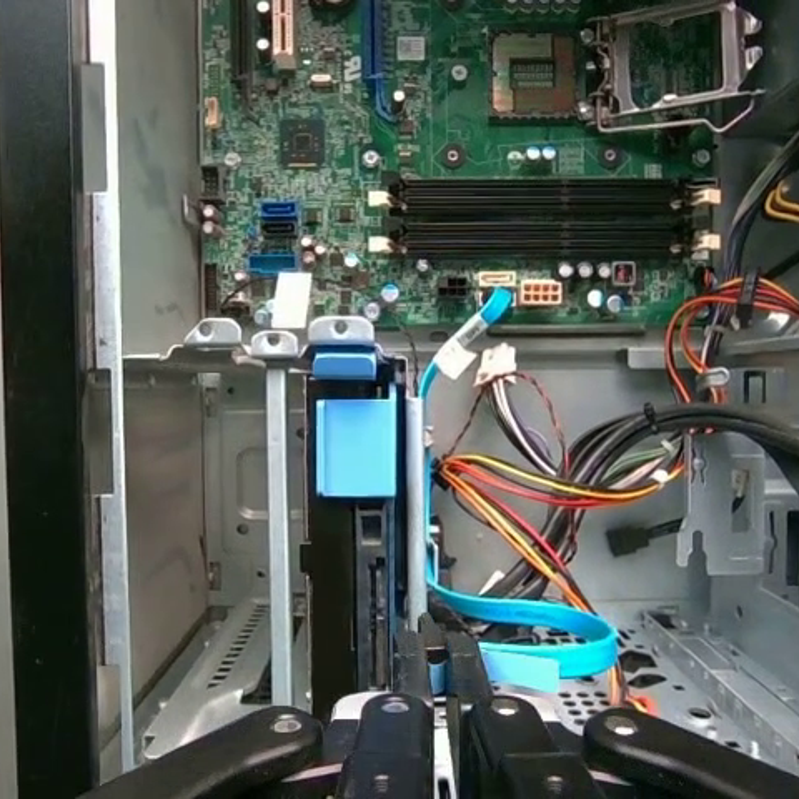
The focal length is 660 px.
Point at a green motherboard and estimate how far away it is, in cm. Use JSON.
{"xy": [406, 150], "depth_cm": 31.1}
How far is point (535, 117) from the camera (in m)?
0.309
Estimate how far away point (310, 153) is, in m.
0.311
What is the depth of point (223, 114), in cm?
31.1
